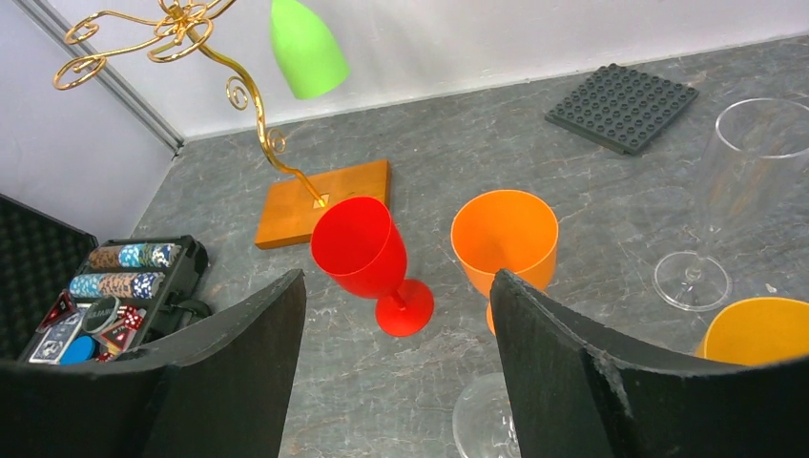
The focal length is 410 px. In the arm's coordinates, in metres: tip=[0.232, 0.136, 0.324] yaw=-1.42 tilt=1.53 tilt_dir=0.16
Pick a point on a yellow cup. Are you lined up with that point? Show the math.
Yellow cup: at (757, 334)
Going straight down, the gripper lands at: (509, 436)
Gap right in the image ≈ 0.176 m
Gap up in the image ≈ 0.026 m
Image right, in the arm's axes = (cos(yaw), sin(yaw)) = (cos(-1.42), sin(-1.42)) = (0.150, -0.989)
Image up, in the arm's axes = (-sin(yaw), cos(yaw)) = (0.989, 0.150)
Move = gap right × image right + gap up × image up = 0.176 × (0.150, -0.989) + 0.026 × (0.989, 0.150) = (0.052, -0.170) m
Goal = tip + move = (0.232, 0.136) + (0.052, -0.170) = (0.284, -0.034) m
Length of the move = √(0.052² + (-0.170)²) = 0.178 m
Lined up (within 0.02 m)? 0.178 ≥ 0.02, so no
